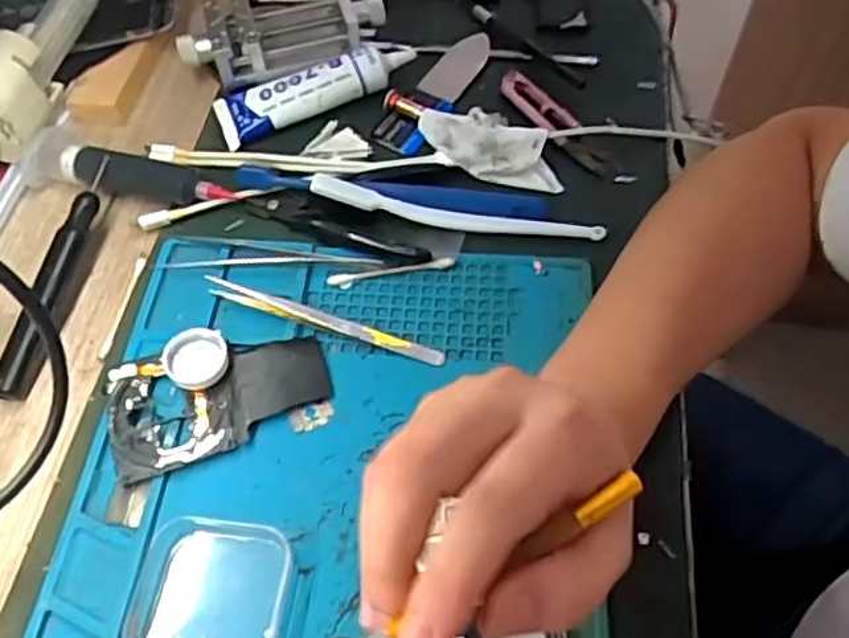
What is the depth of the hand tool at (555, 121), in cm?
47.1
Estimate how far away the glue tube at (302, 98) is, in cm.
49.3
